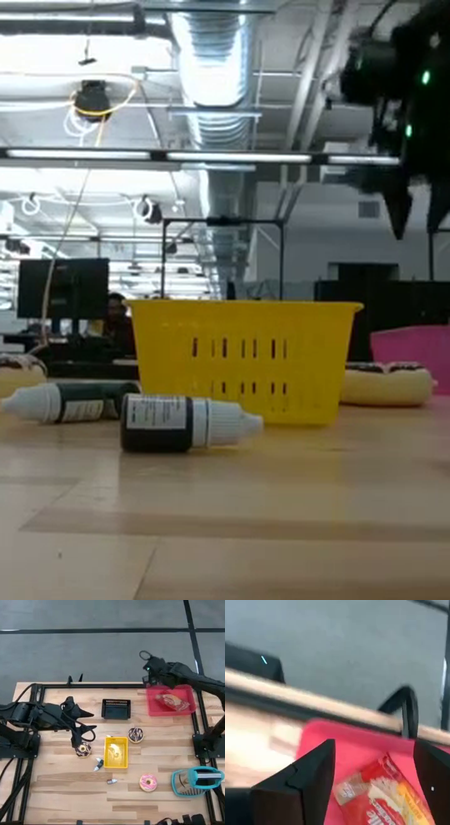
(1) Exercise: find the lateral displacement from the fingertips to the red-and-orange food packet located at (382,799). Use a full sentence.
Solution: With respect to the gripper tips, the lateral displacement of the red-and-orange food packet located at (382,799) is 24 mm to the right.
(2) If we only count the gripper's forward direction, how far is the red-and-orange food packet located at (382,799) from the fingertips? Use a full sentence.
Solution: Moving straight along its axis, the tool tip reaches the level of the red-and-orange food packet located at (382,799) after 116 mm.
